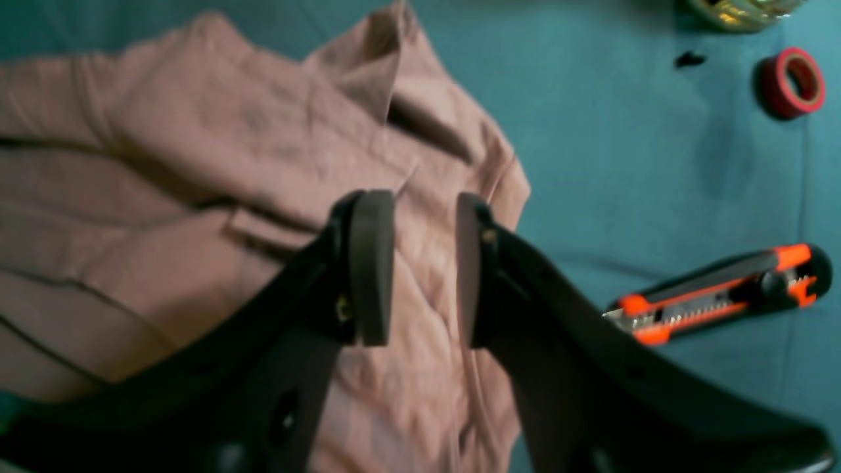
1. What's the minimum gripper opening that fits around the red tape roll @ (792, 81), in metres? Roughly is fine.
About 0.04 m across.
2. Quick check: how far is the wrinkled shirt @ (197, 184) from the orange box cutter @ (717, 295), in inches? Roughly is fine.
13 in or so.
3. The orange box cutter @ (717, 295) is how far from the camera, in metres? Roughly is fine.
It's about 0.23 m away.
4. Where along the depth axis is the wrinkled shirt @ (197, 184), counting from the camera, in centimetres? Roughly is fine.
Around 20 cm.
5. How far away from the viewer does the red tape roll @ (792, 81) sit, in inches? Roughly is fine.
I'd estimate 10 in.
